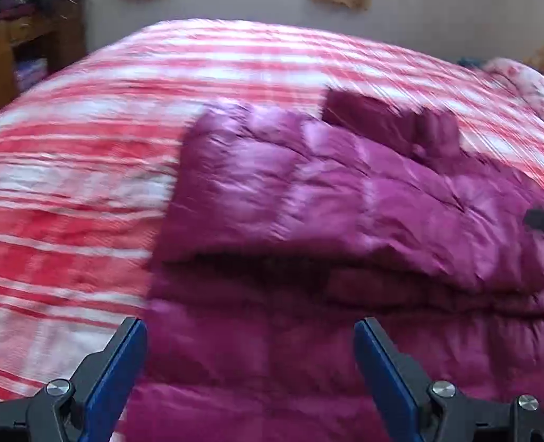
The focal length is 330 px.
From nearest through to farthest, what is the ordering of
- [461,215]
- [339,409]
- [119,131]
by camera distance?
[339,409]
[461,215]
[119,131]

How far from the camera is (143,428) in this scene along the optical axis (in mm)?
110

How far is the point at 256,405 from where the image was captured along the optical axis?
12.8 cm

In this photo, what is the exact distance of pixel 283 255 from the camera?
164 millimetres

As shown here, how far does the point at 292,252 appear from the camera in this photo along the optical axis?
0.537 feet

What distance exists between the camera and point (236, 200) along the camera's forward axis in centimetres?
18.0

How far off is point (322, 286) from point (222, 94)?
357 mm

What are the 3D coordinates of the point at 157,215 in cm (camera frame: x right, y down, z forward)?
(-8.7, -0.5, 23.7)

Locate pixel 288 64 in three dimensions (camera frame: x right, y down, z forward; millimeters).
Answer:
(38, -322, 613)

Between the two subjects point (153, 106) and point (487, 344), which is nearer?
point (487, 344)

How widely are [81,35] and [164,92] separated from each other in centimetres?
204.2

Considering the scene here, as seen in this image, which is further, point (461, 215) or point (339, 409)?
point (461, 215)

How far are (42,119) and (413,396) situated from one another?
49.2 cm

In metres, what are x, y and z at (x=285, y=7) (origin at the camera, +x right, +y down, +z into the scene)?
(0.108, -1.369, 1.760)

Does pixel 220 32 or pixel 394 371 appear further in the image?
pixel 220 32

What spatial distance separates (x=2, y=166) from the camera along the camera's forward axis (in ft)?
0.857

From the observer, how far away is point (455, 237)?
185mm

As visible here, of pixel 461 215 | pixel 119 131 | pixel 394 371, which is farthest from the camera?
pixel 119 131

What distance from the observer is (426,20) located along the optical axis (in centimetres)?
168.8

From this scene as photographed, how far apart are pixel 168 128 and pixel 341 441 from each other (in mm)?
340

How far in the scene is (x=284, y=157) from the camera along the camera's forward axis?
0.701 ft

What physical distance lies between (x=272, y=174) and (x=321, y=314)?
0.089 metres

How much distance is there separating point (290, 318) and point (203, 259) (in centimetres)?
5.7
